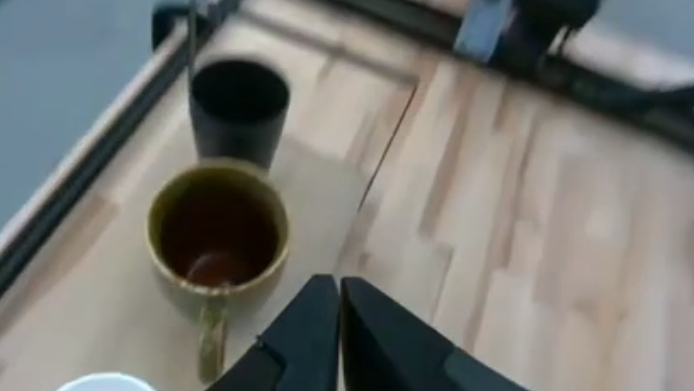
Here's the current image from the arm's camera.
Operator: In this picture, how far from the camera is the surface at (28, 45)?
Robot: 1803 millimeters
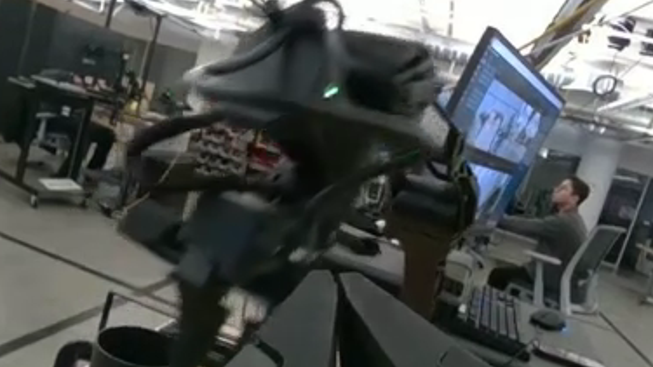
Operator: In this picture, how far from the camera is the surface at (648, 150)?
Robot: 5038 millimeters
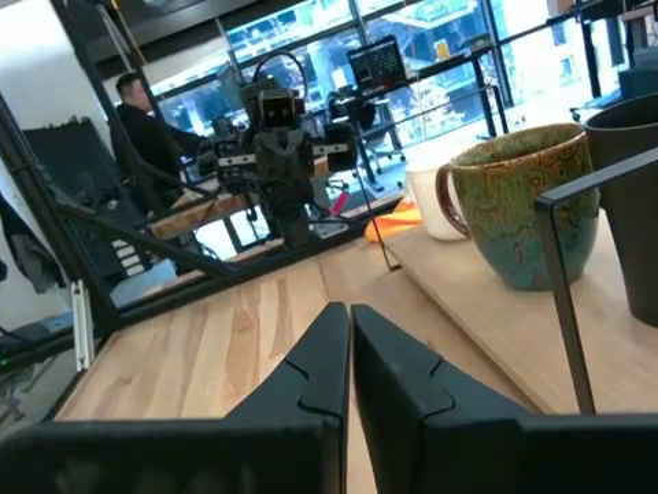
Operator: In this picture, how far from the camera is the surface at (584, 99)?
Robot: 3952 millimeters
